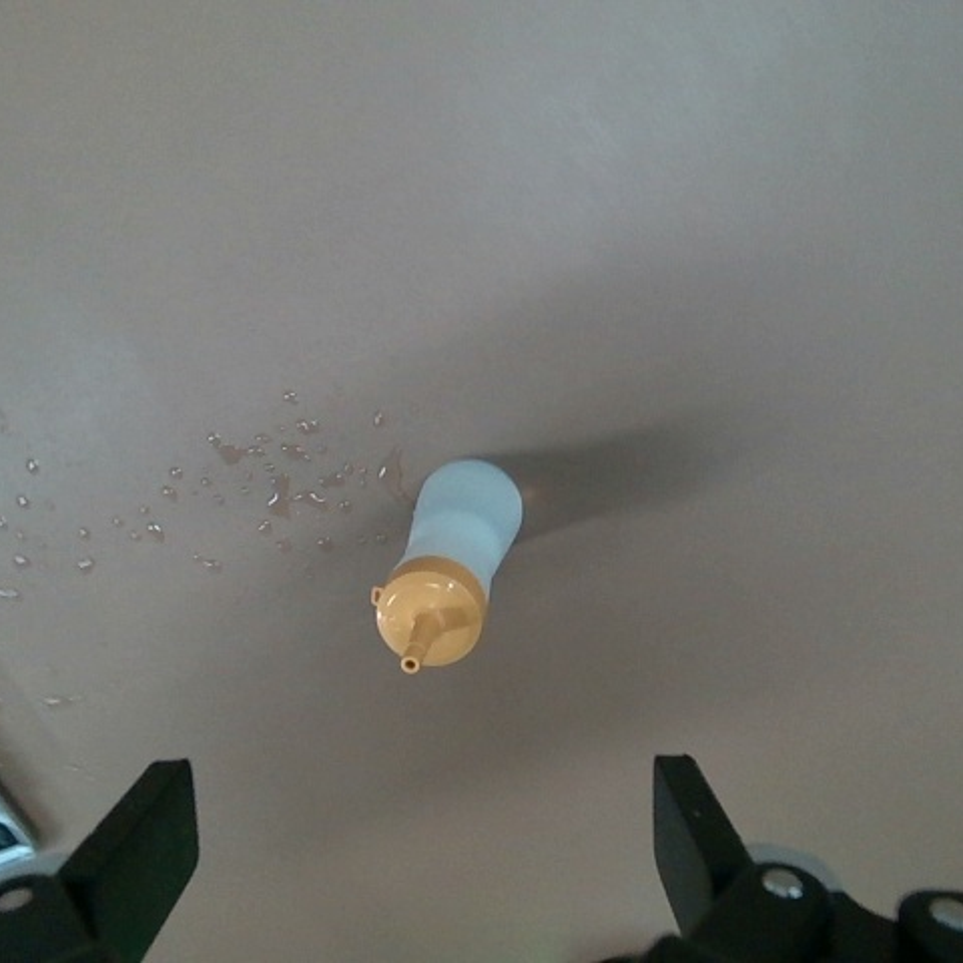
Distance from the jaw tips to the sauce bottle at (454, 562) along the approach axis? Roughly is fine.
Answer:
23 centimetres
